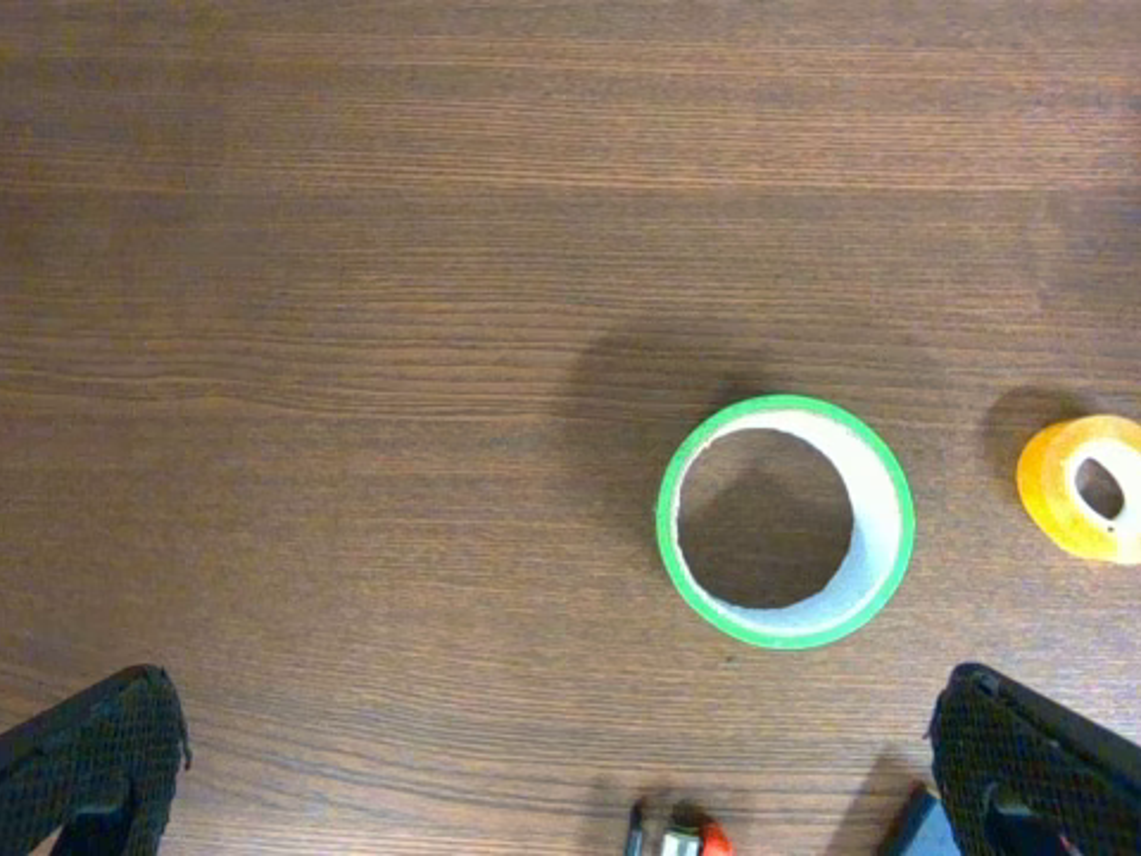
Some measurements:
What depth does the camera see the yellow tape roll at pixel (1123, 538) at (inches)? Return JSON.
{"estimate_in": 11.5}
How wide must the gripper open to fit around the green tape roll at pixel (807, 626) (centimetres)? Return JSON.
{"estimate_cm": 8.8}
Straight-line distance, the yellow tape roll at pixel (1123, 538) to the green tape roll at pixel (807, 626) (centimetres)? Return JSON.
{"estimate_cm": 13.4}
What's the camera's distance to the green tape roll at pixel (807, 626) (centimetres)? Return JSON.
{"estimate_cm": 26.9}
